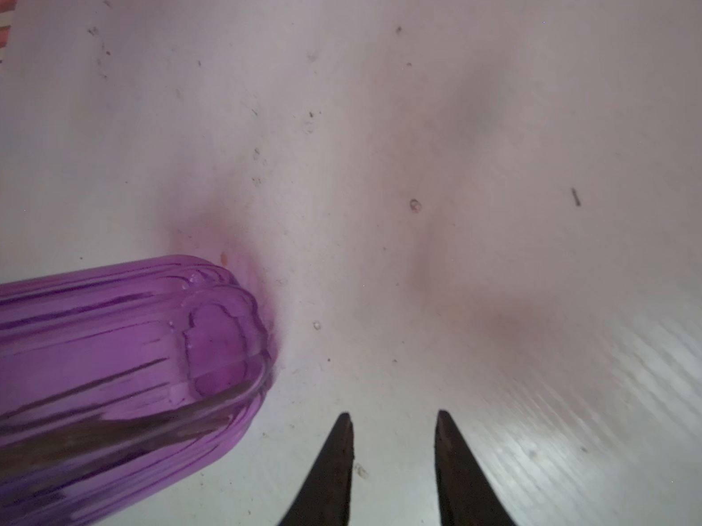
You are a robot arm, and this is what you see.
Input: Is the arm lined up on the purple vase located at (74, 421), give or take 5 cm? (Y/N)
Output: N
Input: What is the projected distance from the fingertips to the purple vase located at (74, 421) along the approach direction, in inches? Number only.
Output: 0.4
